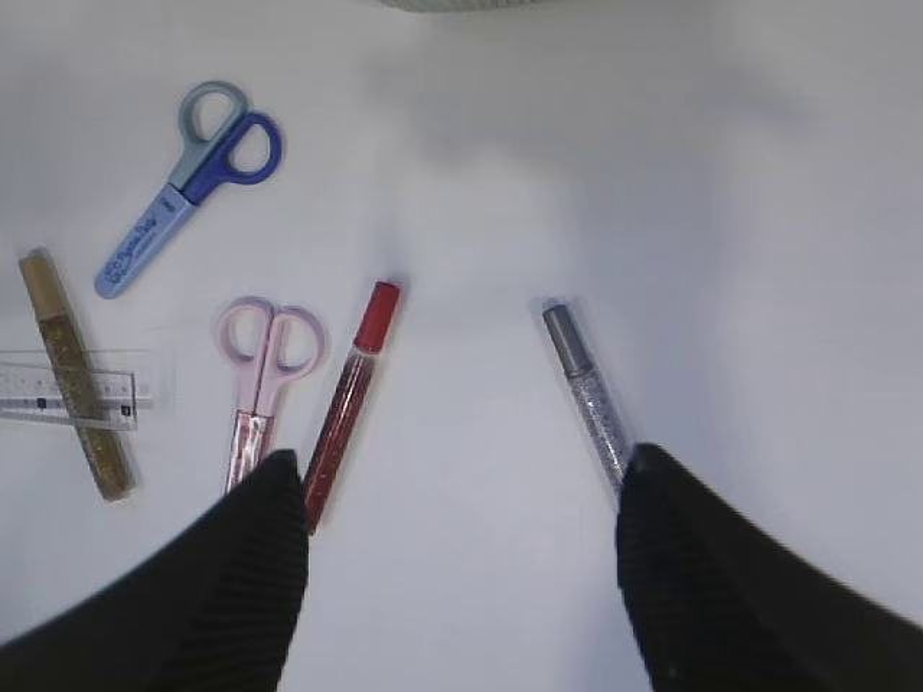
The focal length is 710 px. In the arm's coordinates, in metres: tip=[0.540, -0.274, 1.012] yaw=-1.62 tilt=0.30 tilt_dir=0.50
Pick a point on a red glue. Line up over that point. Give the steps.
Red glue: at (349, 395)
Spot straight below the gripper: (522, 293)
Gap right in the picture ≈ -0.081 m
Gap up in the picture ≈ -0.048 m
Picture right, in the arm's axes = (cos(yaw), sin(yaw)) = (cos(-1.62), sin(-1.62)) = (-0.049, -0.999)
Picture up, in the arm's axes = (-sin(yaw), cos(yaw)) = (0.999, -0.049)
Move = gap right · picture right + gap up · picture up = -0.081 · (-0.049, -0.999) + (-0.048) · (0.999, -0.049) = (-0.044, 0.083) m
Goal = tip + move = (0.540, -0.274) + (-0.044, 0.083) = (0.496, -0.191) m
Length of the move = √((-0.044)² + 0.083²) = 0.094 m
Lined up before the move (within 0.02 m)? 0.094 ≥ 0.02, so no
